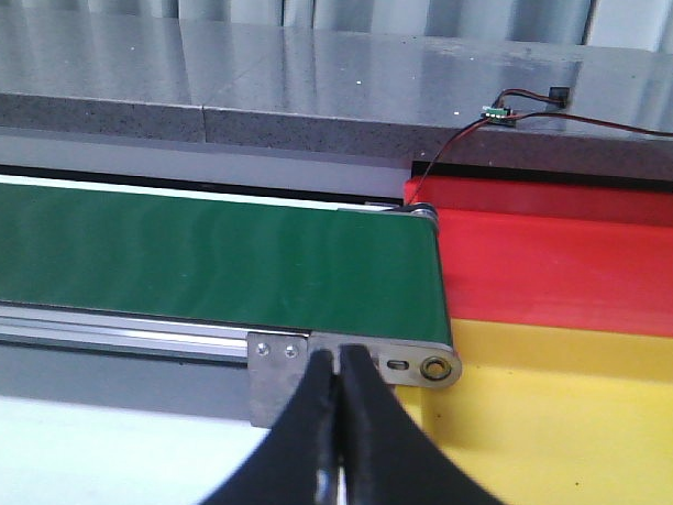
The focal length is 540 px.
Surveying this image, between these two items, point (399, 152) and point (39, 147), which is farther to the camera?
point (39, 147)

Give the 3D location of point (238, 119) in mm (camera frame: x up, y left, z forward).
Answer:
(137, 101, 554)

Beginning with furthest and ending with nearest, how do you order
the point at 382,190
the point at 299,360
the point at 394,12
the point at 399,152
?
the point at 394,12
the point at 382,190
the point at 399,152
the point at 299,360

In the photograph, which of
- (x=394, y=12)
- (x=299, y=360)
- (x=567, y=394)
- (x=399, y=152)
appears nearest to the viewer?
(x=299, y=360)

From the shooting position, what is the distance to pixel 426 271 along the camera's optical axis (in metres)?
0.35

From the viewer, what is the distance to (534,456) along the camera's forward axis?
1.017 feet

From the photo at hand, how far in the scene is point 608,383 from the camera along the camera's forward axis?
36.3 cm

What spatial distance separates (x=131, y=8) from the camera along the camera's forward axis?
1.09 metres

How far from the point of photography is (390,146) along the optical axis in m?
0.55

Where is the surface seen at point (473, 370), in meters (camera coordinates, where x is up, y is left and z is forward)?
(-0.080, -0.093, 0.370)

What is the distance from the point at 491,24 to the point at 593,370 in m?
0.89

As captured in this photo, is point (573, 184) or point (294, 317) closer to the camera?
point (294, 317)

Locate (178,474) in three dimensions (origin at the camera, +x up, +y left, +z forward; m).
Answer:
(-0.119, 0.085, 0.294)

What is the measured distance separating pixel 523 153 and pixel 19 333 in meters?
0.46

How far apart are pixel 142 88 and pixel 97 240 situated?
302mm

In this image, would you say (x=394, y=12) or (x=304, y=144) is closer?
(x=304, y=144)

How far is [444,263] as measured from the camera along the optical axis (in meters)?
0.49

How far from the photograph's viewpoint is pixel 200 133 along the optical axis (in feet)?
1.86

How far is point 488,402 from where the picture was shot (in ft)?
1.13

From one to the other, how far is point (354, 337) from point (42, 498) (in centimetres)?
17.8

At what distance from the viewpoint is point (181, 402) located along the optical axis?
13.26 inches

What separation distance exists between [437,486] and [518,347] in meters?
0.33

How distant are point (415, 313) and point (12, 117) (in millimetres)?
510
